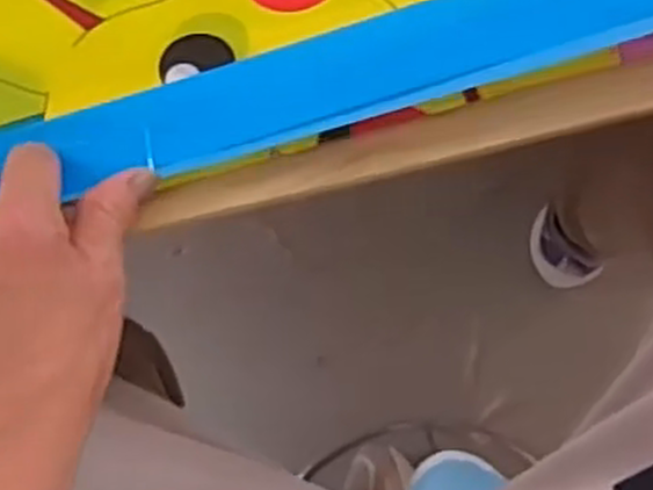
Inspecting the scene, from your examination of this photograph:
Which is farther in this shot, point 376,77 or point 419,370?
point 419,370

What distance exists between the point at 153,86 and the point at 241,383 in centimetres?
55.6

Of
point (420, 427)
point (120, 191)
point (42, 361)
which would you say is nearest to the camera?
point (42, 361)

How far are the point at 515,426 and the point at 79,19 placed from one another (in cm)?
63.0

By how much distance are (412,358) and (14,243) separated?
0.634 m

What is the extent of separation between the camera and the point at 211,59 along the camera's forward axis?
0.458 metres

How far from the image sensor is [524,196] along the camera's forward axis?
919 millimetres

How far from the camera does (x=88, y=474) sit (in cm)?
47.9

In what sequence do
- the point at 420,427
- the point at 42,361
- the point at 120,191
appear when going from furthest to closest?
the point at 420,427 → the point at 120,191 → the point at 42,361

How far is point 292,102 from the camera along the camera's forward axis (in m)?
0.451

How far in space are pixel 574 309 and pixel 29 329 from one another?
0.642 metres

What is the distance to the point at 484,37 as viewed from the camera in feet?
1.451

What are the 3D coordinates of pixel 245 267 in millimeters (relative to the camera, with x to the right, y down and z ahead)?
(-82, 22, 969)

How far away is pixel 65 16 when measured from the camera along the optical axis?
1.513 feet

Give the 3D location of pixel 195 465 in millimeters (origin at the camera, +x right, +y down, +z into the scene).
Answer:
(-64, 108, 473)

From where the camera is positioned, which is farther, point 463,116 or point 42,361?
point 463,116

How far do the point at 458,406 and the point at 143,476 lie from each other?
52.5 cm

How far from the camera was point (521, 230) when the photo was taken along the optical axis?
924 mm

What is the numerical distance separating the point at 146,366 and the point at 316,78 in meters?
0.253

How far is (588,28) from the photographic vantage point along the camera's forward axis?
1.410 feet

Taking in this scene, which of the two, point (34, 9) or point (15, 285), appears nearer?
point (15, 285)

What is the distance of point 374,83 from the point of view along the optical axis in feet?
1.469

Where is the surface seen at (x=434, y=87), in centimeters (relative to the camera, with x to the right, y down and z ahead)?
(5.3, -7.7, 44.3)
